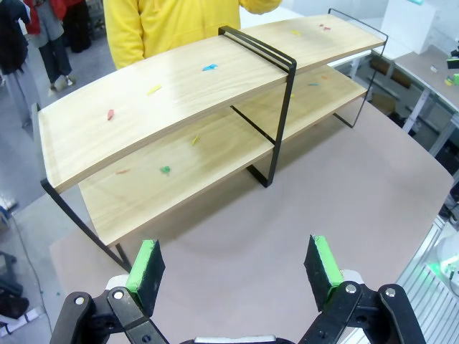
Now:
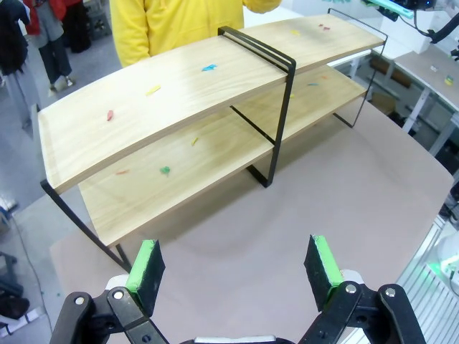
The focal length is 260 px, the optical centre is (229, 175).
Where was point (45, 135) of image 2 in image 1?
[45, 134]
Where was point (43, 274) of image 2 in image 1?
[42, 273]
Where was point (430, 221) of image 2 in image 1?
[430, 221]
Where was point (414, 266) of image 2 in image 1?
[414, 267]
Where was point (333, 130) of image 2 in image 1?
[333, 130]
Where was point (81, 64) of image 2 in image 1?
[81, 63]
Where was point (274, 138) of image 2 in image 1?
[274, 138]
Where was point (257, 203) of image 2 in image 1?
[257, 203]
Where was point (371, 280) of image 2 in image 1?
[371, 280]
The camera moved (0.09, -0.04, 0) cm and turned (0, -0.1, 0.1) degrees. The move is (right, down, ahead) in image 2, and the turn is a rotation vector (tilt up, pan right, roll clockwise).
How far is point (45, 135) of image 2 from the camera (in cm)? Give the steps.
In image 1: (45, 134)
Lens distortion: too large to triangulate
Depth ≈ 33.1 cm
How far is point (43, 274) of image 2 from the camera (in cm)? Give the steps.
In image 1: (42, 273)
Lens distortion: too large to triangulate
Depth ≈ 128.0 cm
